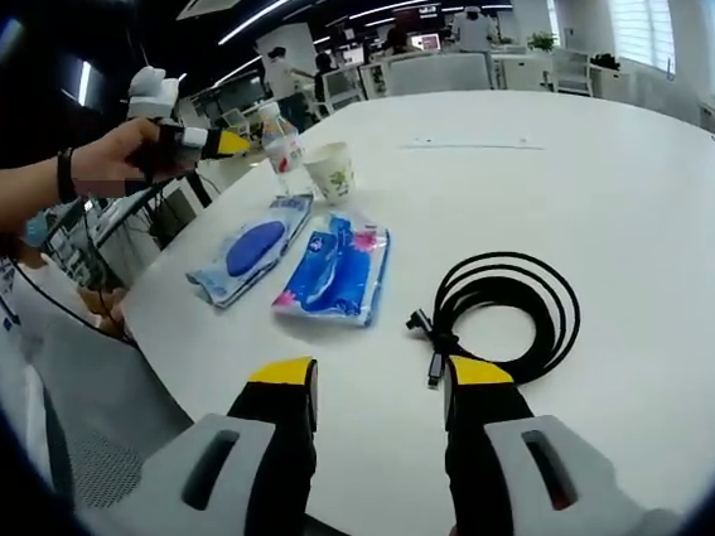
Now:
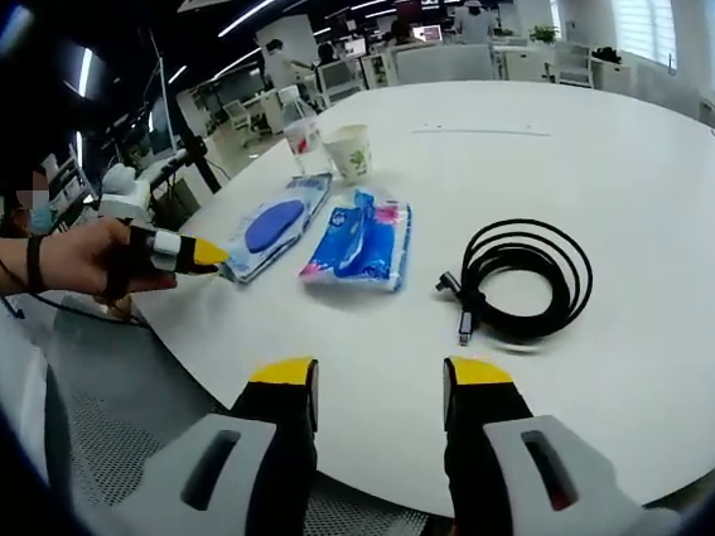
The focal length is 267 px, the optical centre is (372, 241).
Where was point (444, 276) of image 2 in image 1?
[416, 314]
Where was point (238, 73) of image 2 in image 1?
[239, 81]
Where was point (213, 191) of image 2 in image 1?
[204, 205]
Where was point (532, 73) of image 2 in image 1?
[530, 81]
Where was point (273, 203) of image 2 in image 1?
[254, 224]
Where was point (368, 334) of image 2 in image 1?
[335, 371]
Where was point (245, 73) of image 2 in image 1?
[245, 81]
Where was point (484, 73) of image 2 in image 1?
[481, 83]
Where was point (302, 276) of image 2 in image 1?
[274, 306]
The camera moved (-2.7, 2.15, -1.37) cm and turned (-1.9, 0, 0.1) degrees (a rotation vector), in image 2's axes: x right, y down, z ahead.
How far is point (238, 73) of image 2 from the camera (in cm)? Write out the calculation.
In image 1: (239, 81)
Lens distortion: too large to triangulate
Estimated depth ≈ 397.9 cm
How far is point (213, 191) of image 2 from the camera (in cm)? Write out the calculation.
In image 1: (204, 205)
Lens distortion: too large to triangulate
Estimated depth ≈ 70.6 cm
